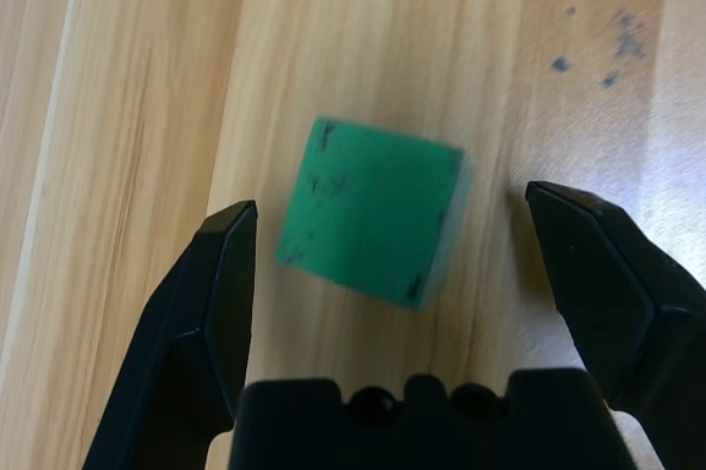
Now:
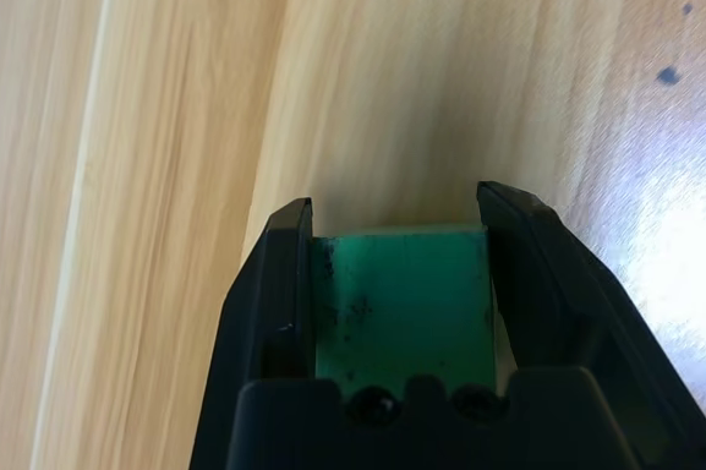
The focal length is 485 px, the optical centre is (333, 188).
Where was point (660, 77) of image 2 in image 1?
[554, 65]
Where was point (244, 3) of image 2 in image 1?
[200, 19]
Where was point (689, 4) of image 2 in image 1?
[572, 7]
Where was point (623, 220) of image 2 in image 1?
hidden
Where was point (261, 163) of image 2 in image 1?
[218, 160]
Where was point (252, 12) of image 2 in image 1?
[208, 27]
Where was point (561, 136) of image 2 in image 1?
[480, 119]
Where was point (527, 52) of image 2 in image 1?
[448, 50]
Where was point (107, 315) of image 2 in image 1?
[65, 319]
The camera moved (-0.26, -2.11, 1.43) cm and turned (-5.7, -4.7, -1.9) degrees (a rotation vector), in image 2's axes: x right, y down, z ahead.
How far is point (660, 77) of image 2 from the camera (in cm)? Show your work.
In image 1: (554, 65)
Lens distortion: small
With the camera's turn undone = (554, 65) rotated by (5.7, 4.7, 1.9) degrees = (617, 14)
Disparity in y = 14 - 77 = -63 px
Pixels from centre = 14 - 188 = -174 px
Depth = (focal length * move down - pixels from centre * move ahead) / disparity = (485 * (-2.11) - (-174) * 1.43) / (-63) = (-1023.35 - (-248.82)) / (-63) = -774.53 / (-63) = 12.3 cm
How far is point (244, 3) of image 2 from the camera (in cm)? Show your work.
In image 1: (200, 19)
Lens distortion: small
With the camera's turn undone = (200, 19) rotated by (5.7, 4.7, 1.9) degrees = (244, -37)
Disparity in y = -37 - 3 = -40 px
Pixels from centre = -37 - 188 = -225 px
Depth = (focal length * move down - pixels from centre * move ahead) / disparity = (485 * (-2.11) - (-225) * 1.43) / (-40) = (-1023.35 - (-321.75)) / (-40) = -701.6 / (-40) = 17.5 cm
